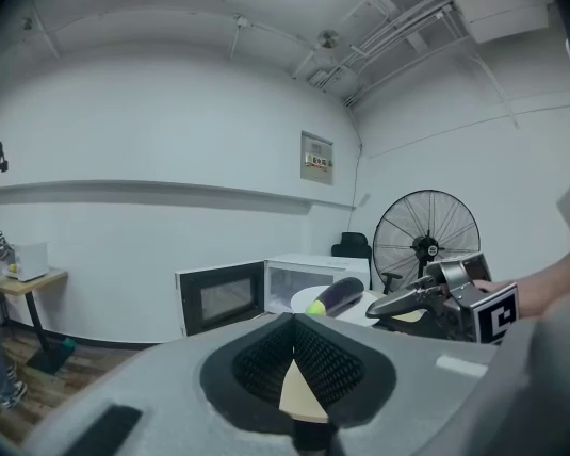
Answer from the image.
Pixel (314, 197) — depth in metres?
1.63 m
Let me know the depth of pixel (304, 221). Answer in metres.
1.74 m
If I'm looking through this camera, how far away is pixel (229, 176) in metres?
1.27 m
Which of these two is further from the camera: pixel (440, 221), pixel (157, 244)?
pixel (157, 244)
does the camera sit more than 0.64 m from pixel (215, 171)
yes
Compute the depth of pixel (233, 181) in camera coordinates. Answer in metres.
1.28 m
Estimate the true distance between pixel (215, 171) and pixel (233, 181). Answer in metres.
0.17 m
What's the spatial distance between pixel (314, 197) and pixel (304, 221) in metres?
0.28 m
